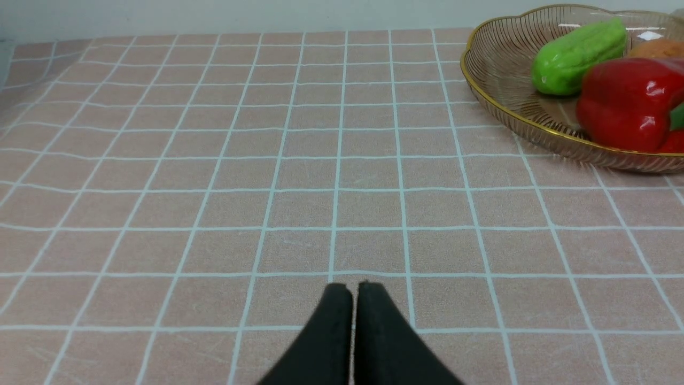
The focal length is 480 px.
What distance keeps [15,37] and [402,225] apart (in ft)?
1.648

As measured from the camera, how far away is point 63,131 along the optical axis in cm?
39.9

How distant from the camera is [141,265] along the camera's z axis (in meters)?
0.288

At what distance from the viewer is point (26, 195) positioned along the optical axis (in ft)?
1.114

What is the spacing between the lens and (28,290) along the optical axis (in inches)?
10.89

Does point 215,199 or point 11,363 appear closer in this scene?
point 11,363

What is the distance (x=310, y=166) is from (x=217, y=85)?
15.5 cm

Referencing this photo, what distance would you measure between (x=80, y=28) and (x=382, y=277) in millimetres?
464

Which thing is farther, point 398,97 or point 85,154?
point 398,97

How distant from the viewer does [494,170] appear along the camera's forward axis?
0.342m

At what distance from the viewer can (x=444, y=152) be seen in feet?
1.182

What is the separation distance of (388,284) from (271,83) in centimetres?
25.5

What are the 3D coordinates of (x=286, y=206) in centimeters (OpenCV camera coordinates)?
(-3.8, 0.5, 32.2)

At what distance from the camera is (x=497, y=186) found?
1.080ft

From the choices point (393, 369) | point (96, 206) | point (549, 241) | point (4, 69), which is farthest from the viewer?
point (4, 69)

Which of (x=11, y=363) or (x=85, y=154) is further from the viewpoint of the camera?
(x=85, y=154)

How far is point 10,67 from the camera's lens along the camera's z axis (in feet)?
1.611

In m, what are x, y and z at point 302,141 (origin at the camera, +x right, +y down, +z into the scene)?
(-0.033, -0.045, 0.377)

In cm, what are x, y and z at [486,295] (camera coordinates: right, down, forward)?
(7.7, 5.3, 26.3)

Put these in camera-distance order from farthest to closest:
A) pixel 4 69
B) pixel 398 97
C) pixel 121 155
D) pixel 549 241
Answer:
pixel 4 69 → pixel 398 97 → pixel 121 155 → pixel 549 241

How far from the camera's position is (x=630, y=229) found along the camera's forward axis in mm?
296

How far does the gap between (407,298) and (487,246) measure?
0.063 metres

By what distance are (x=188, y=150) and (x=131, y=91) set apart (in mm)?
120
